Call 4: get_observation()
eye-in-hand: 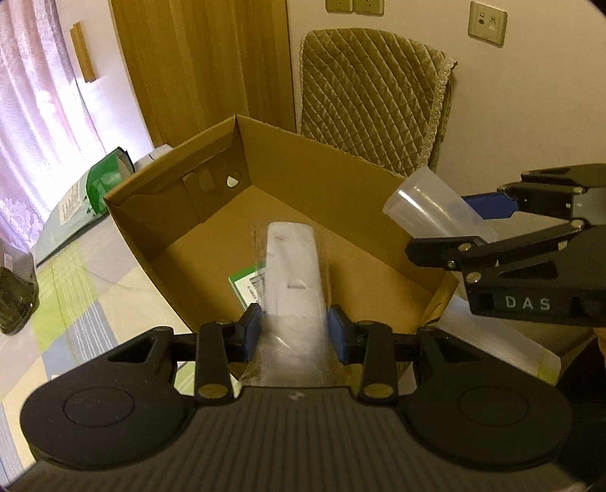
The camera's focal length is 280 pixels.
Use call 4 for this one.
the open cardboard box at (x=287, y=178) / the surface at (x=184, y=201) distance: 5.7 in
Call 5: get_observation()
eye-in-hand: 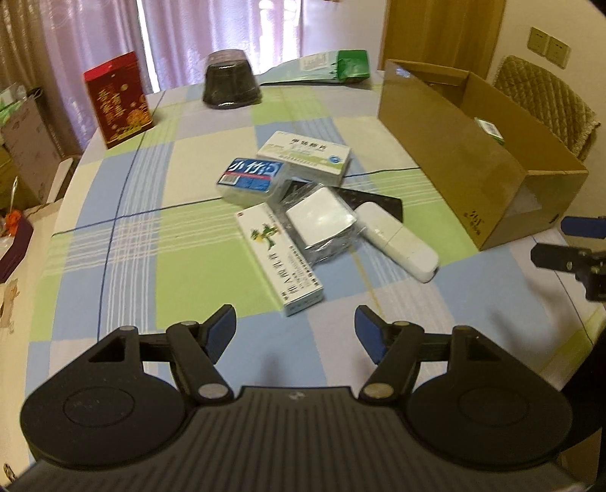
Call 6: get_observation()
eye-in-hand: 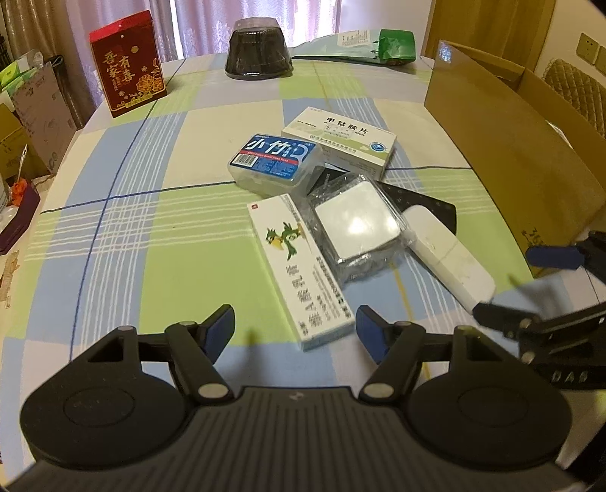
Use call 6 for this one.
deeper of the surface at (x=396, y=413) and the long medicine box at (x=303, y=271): the long medicine box at (x=303, y=271)
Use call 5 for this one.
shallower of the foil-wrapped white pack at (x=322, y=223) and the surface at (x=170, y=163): the foil-wrapped white pack at (x=322, y=223)
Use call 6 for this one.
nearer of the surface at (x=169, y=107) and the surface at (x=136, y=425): the surface at (x=136, y=425)
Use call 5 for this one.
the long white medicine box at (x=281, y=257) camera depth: 10.5 in
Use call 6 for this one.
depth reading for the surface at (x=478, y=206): 10.9 in
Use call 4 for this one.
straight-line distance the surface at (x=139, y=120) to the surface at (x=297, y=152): 18.1 in
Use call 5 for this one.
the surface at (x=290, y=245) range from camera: 10.8 in
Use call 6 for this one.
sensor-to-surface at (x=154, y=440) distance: 1.6 in
